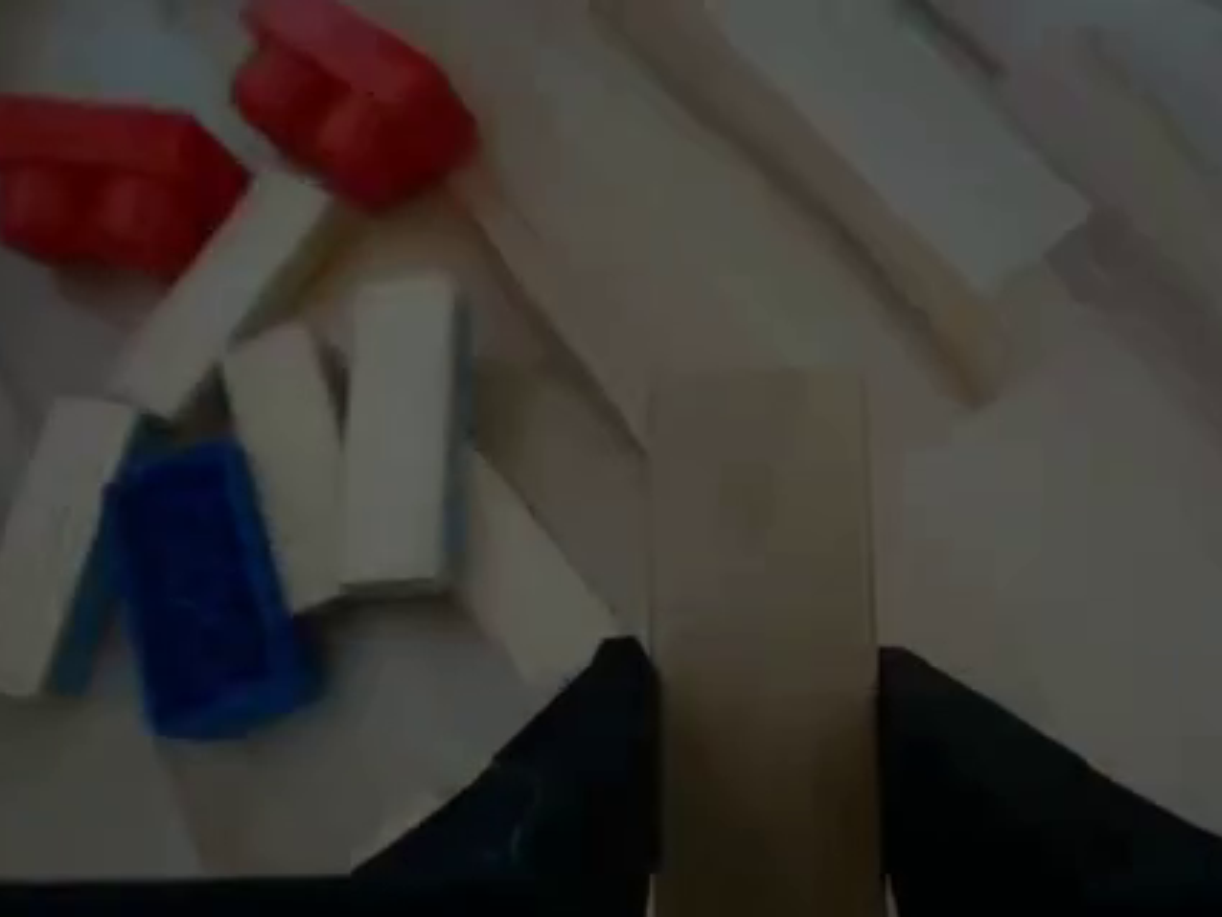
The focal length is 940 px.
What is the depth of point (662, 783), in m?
0.092
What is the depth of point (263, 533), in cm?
21.9
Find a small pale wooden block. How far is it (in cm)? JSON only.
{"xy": [280, 398], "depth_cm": 23.5}
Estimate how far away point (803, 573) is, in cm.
9.7
